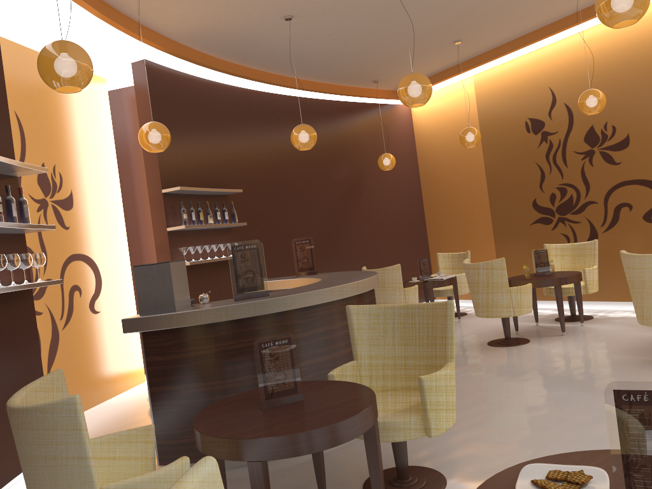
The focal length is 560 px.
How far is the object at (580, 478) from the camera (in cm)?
152.7
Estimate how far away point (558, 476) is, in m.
1.576
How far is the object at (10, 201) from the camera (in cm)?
403.2
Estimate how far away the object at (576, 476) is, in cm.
156.3
